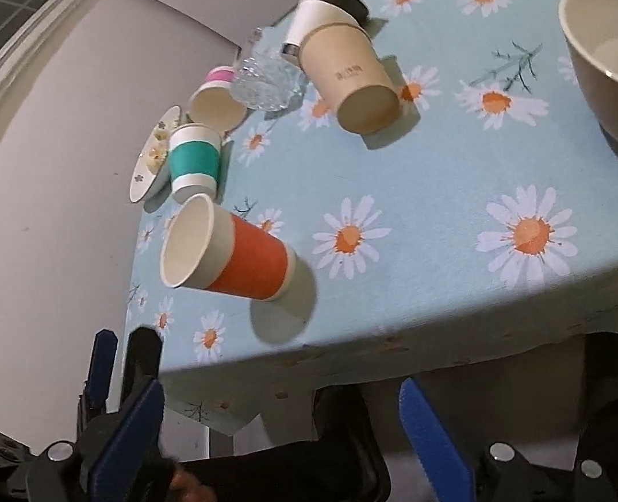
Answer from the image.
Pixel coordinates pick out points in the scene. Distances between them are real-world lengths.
**How far is it from the spot at pixel (437, 95) over to the spot at pixel (114, 27)?**
1434 millimeters.

**Estimate depth: the spot at pixel (157, 169).**
600 millimeters.

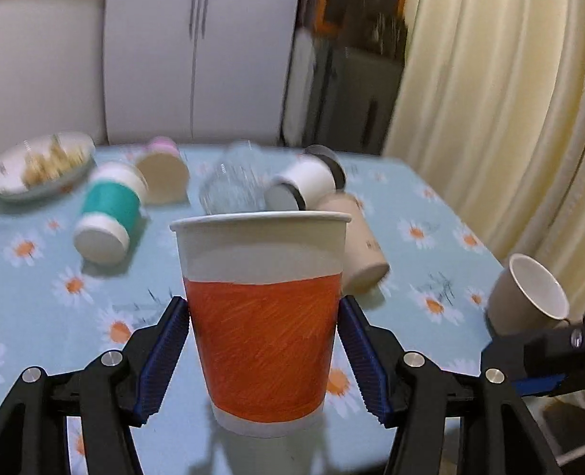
**How far is it from the spot at pixel (506, 322) over to the spot at pixel (349, 54)?**
1091 millimeters.

**Estimate depth: the spot at pixel (349, 54).**
983 millimeters.

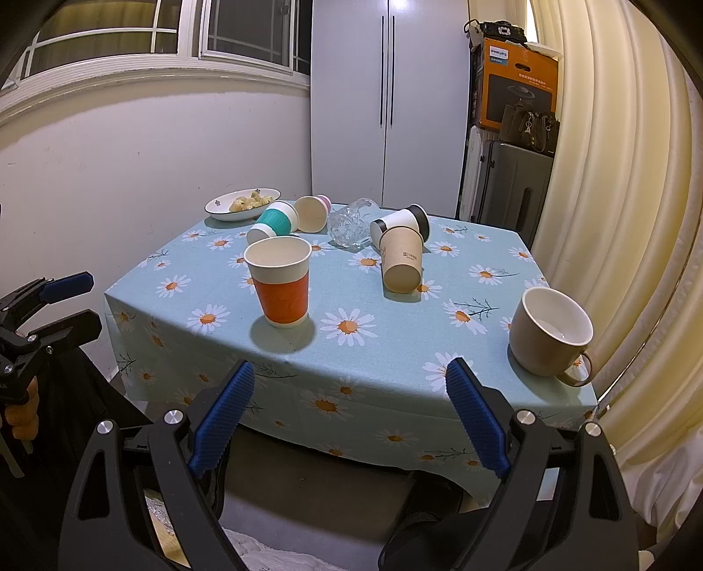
**How far is it from the spot at pixel (306, 84) over to the spot at pixel (407, 173)?**
916 millimeters.

**Estimate depth: the spot at pixel (548, 295).**
269 millimeters.

